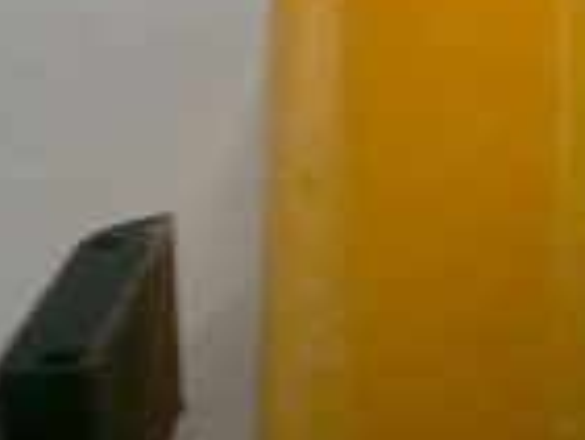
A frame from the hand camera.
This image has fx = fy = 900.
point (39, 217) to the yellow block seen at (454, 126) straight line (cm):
7.7
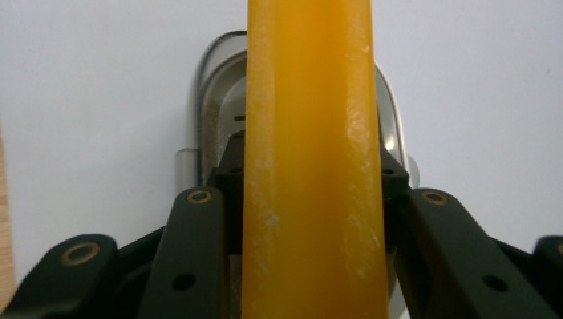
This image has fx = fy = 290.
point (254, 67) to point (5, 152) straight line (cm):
13.7
